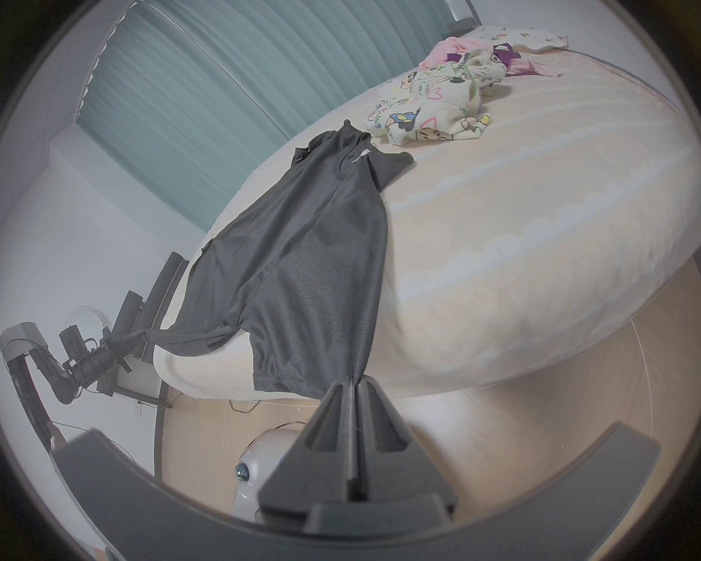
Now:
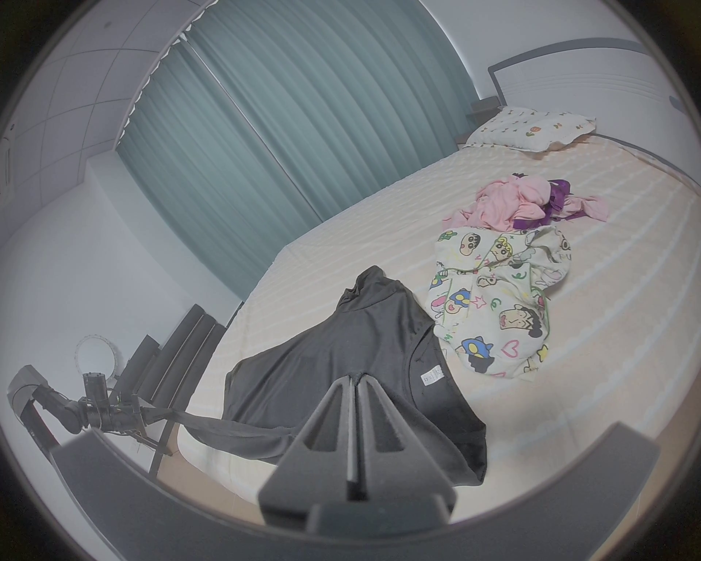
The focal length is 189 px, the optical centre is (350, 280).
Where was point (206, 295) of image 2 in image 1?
[181, 240]
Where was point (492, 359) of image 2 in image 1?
[418, 113]
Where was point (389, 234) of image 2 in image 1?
[347, 118]
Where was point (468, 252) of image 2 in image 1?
[408, 87]
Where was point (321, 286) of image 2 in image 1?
[280, 170]
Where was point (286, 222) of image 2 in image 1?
[254, 150]
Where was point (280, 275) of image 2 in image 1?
[246, 188]
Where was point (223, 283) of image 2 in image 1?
[198, 227]
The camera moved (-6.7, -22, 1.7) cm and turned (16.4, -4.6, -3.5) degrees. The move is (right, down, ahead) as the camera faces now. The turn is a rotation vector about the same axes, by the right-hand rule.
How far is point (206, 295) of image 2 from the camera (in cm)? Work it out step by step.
Same point in image 1: (181, 240)
Lens distortion: too large to triangulate
Estimated depth ≈ 202.7 cm
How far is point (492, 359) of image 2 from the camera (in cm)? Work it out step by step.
Same point in image 1: (418, 113)
Lens distortion: too large to triangulate
Estimated depth ≈ 18.0 cm
